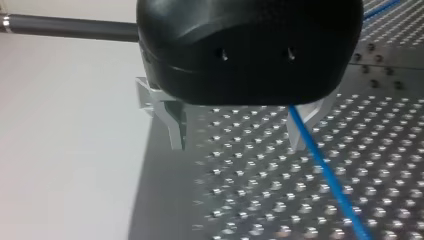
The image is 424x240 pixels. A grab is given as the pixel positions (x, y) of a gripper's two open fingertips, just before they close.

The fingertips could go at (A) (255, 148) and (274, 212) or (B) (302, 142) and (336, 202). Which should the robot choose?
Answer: B

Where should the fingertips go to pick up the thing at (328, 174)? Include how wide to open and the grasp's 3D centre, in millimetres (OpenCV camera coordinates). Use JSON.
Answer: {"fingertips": [[298, 136], [354, 210]], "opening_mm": 86, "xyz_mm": [94, 35, 264]}

